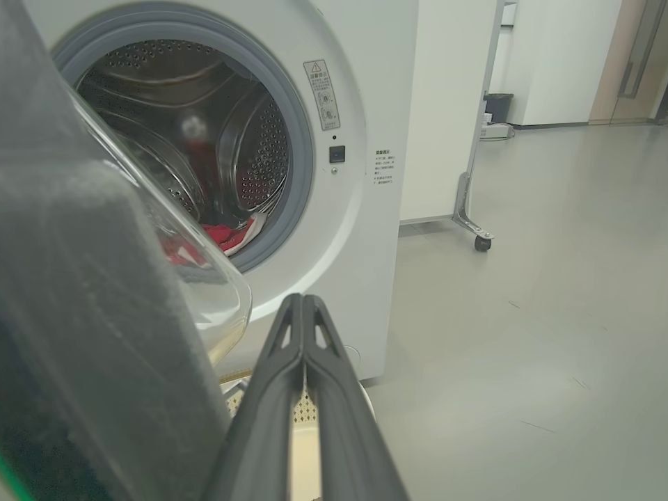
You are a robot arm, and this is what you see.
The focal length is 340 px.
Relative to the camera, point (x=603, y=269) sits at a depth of 110 cm.
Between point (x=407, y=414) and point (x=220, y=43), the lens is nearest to point (x=220, y=43).
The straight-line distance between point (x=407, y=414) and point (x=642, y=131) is 416 cm.
